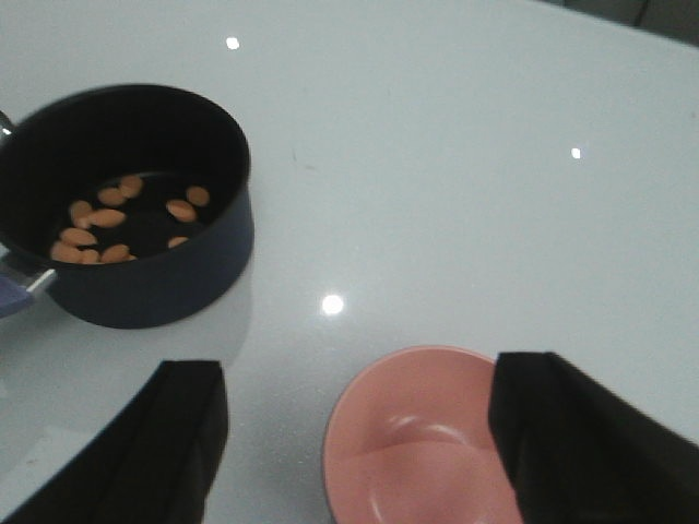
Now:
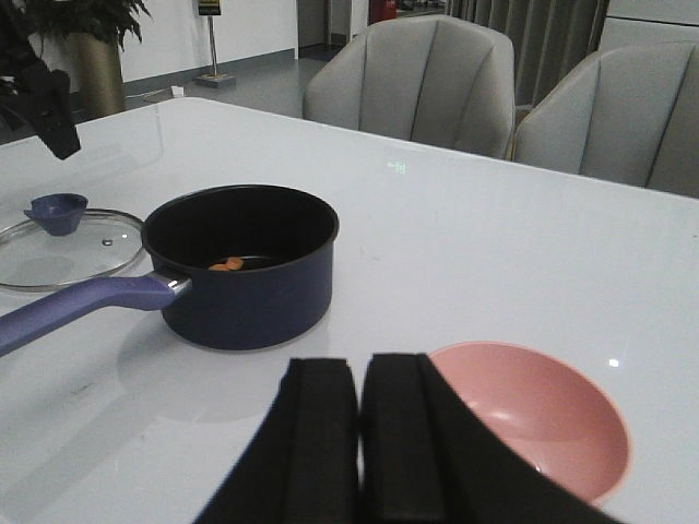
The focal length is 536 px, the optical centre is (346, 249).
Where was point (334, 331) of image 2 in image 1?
[259, 289]
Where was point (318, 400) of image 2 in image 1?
on the gripper
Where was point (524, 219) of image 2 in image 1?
[496, 93]
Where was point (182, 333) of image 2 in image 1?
[70, 311]
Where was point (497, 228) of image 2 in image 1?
[461, 110]
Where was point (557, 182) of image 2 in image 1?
[542, 26]
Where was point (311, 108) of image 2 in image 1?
out of view
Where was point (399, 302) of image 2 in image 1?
[335, 239]
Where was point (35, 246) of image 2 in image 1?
out of view
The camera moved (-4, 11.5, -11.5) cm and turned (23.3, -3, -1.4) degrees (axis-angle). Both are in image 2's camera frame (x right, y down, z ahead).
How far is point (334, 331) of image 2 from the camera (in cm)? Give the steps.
Same point in image 1: (259, 289)
Lens distortion: small
Corrected for the turn = (259, 289) rotated by (-23.3, 3, 1.4) degrees = (275, 525)
Disparity in y = 525 - 331 = 194 px
Pixels from centre = 525 - 249 = 276 px
Depth = (focal length * move down - pixels from centre * move ahead) / disparity = (536 * 11.5 - 276 * (-11.5)) / 194 = (6164 - (-3174)) / 194 = 9338 / 194 = 48.1 cm
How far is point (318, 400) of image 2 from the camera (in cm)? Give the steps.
Same point in image 1: it moves with the camera, so can't triangulate
Depth ≈ 9.2 cm
